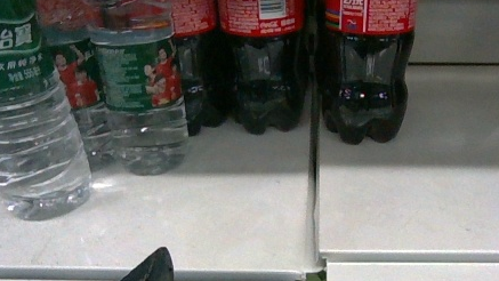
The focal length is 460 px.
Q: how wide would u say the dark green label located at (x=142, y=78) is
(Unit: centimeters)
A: I'd put it at 5.7cm.
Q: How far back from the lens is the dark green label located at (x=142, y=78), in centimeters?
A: 34.7cm or so.
